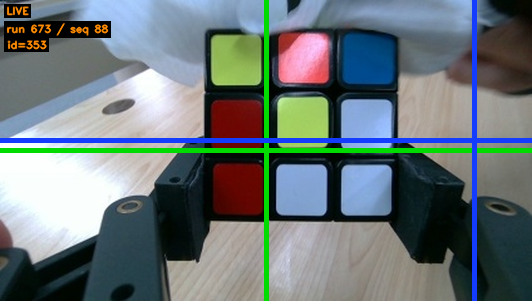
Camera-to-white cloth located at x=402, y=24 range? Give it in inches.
3.0in
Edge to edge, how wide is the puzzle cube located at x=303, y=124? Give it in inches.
2.3in
